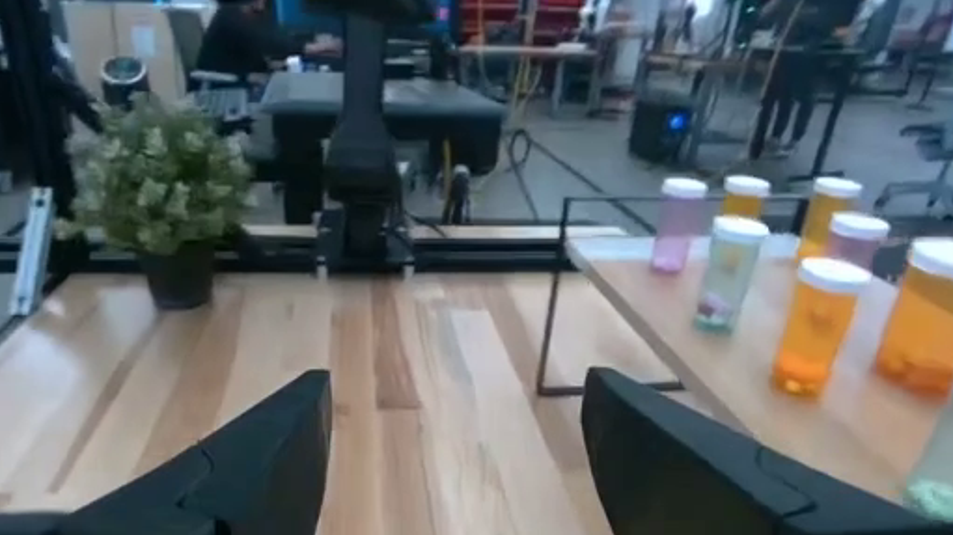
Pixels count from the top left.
the white cap at (832, 276) along-axis distance ahead of gripper (millimeters) = 157
the pink bottle at (683, 205) fingertip range (millimeters) = 348
the white cap at (832, 276) offset from gripper (L/R) (millimeters) = right: 181
